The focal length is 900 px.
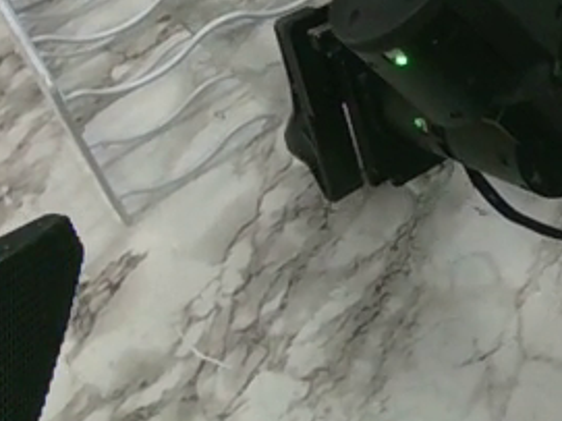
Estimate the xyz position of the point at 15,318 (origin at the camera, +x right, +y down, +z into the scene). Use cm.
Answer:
(-3.6, 1.5, 13.1)

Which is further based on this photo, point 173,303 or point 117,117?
point 117,117

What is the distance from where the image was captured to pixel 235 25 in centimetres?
61.6

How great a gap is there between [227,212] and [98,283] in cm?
8.4

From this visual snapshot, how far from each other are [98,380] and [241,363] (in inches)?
3.07

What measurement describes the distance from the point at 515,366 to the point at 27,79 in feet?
1.192

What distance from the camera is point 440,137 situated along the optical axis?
377 mm

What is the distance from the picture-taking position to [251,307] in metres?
0.522

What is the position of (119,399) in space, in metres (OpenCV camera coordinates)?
(-0.085, 0.100, 0.506)

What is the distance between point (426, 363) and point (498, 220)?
0.098 metres

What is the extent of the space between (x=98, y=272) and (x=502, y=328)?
235 millimetres

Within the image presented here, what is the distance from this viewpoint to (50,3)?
0.642m

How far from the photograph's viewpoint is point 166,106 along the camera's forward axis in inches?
23.25

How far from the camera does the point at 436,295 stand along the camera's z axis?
51.4 centimetres

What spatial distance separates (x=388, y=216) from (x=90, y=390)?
7.59 inches

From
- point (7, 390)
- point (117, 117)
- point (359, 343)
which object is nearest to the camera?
point (7, 390)

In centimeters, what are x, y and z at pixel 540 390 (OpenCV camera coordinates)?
(14.0, 9.7, 48.3)

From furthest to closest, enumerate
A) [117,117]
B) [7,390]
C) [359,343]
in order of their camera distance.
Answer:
[117,117] > [359,343] > [7,390]

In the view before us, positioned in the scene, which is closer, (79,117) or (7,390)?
(7,390)

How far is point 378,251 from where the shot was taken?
20.83 inches

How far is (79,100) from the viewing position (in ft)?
1.967

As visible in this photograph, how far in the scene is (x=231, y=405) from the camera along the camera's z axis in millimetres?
498

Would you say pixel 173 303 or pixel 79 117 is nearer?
pixel 173 303
